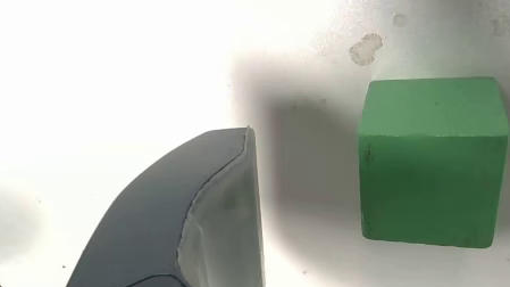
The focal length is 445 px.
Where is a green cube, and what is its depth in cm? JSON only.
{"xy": [434, 159], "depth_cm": 12.5}
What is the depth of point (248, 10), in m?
0.157
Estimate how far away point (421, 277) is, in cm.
20.2
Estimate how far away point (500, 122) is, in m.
0.121
